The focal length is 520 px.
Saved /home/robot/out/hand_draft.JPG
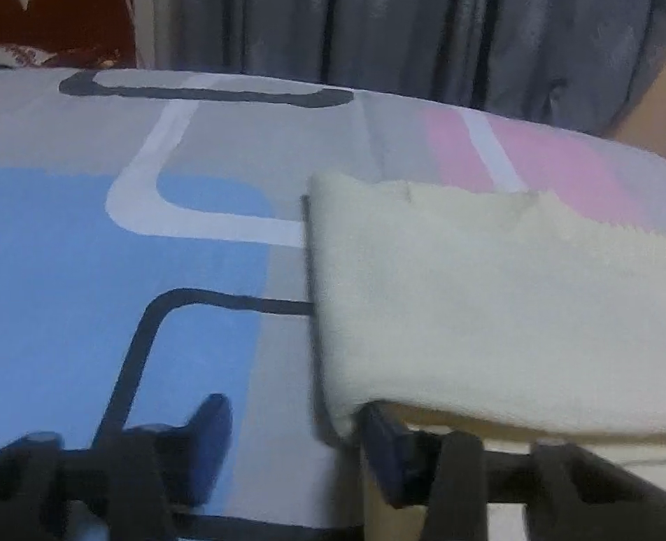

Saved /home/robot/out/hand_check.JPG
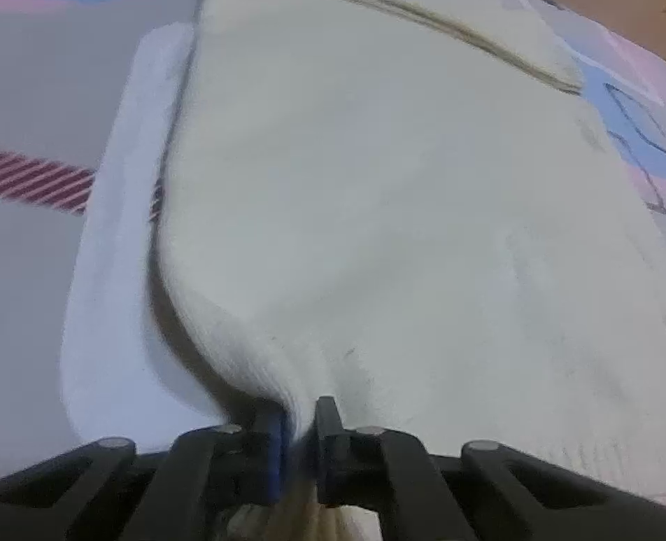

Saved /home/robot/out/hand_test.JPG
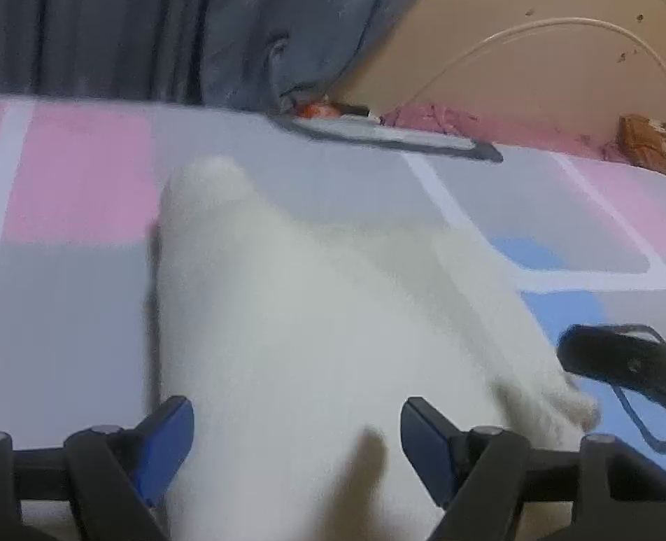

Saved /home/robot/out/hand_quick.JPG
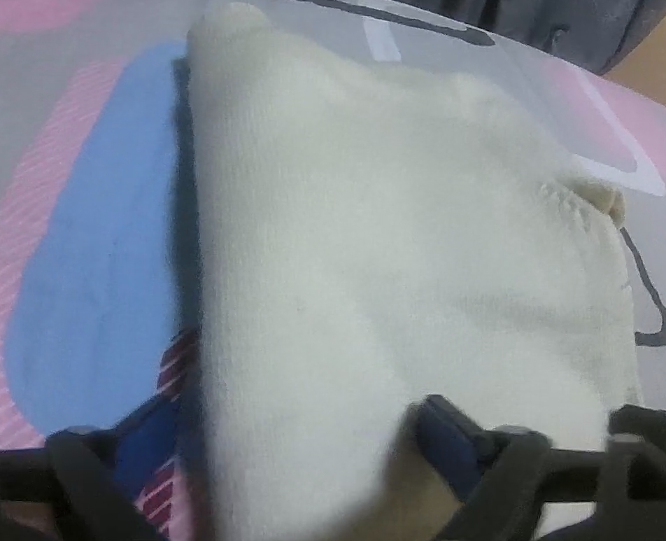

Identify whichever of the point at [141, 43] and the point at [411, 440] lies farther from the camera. the point at [141, 43]
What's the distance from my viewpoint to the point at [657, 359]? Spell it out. twenty-three centimetres
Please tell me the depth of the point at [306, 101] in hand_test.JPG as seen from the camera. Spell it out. one hundred twenty centimetres
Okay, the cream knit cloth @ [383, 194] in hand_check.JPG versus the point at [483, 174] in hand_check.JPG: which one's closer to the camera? the cream knit cloth @ [383, 194] in hand_check.JPG
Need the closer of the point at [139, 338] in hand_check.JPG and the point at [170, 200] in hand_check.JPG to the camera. the point at [139, 338] in hand_check.JPG
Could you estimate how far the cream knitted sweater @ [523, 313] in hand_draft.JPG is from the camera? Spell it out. twenty-one centimetres
